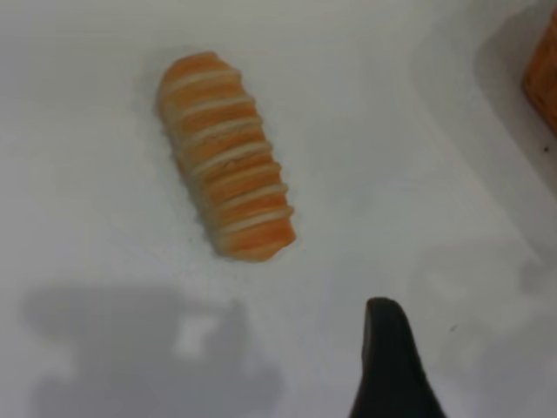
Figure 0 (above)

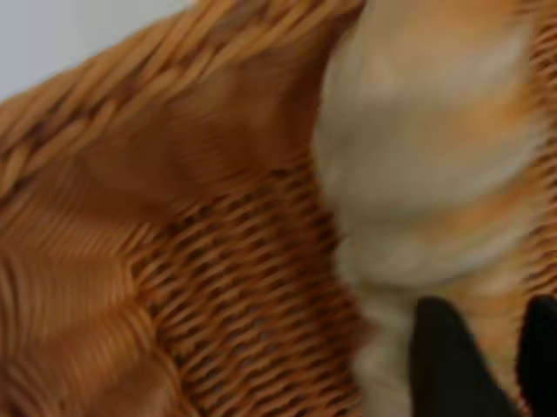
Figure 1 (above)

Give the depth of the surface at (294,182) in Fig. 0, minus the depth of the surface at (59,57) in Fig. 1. 18.8 cm.
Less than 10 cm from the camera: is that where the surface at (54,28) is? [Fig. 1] No.
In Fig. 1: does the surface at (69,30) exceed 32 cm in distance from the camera No.
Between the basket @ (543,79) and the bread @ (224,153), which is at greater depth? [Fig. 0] The basket.
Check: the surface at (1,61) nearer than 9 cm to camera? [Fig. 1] No.
